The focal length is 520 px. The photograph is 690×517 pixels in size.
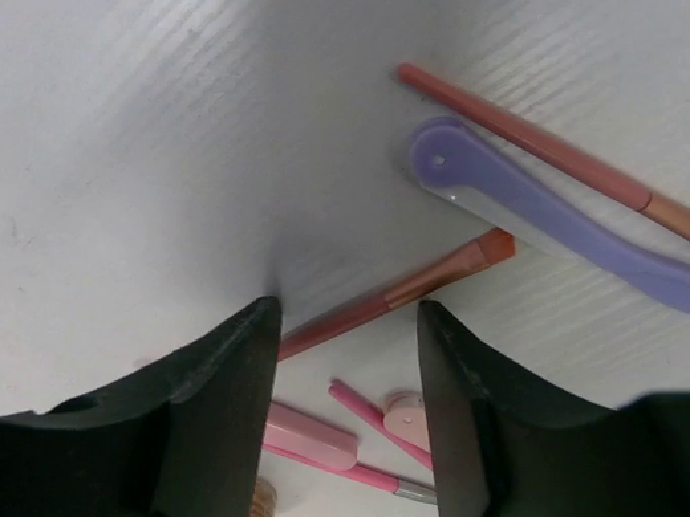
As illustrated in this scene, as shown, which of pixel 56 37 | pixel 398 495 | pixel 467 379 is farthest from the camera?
pixel 398 495

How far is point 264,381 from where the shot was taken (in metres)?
0.13

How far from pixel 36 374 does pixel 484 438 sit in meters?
0.16

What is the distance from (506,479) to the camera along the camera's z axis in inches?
2.35

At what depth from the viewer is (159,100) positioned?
0.381ft

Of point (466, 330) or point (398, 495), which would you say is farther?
point (398, 495)

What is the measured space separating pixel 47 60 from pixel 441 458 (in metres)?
0.12

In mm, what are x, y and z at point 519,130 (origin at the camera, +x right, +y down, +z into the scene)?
(39, -29, 114)

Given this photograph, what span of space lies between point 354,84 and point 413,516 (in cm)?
17.9

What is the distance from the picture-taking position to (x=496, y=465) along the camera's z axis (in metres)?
0.06

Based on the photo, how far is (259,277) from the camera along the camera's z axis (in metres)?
0.14

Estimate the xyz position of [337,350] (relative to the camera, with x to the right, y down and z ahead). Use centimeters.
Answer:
(-0.2, 2.8, 15.9)

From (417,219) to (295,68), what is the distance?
47 mm

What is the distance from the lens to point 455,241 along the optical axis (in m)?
0.13

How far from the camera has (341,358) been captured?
0.16 metres

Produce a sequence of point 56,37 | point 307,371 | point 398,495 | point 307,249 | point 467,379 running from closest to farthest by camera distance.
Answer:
point 467,379 < point 56,37 < point 307,249 < point 307,371 < point 398,495

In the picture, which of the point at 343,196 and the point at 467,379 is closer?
the point at 467,379

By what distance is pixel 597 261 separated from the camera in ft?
0.44

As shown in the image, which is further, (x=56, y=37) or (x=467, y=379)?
(x=56, y=37)

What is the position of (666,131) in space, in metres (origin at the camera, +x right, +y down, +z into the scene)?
(0.073, -0.029, 0.113)

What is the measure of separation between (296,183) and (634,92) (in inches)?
3.10

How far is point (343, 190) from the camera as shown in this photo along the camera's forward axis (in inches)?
4.99

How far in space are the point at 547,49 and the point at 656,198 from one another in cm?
4.7
